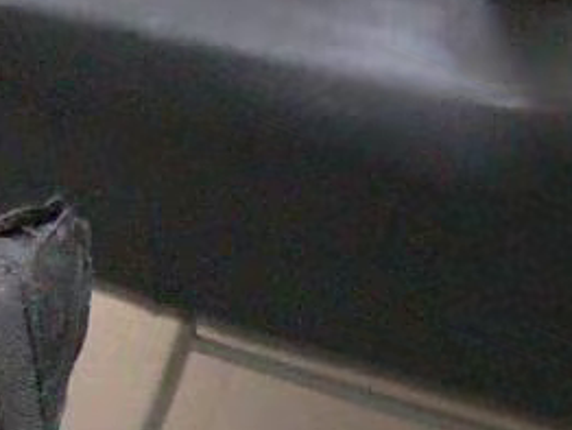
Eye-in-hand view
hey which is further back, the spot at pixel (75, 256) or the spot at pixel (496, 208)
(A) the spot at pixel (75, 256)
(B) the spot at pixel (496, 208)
(B)
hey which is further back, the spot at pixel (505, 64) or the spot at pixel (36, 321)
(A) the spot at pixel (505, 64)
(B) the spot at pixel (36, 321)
(A)
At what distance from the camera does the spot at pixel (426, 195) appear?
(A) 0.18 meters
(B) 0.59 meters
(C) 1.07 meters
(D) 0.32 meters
(A)
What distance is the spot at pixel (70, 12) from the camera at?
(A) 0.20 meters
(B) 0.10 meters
(A)
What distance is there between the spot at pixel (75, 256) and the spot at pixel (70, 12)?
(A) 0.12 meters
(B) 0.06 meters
(A)
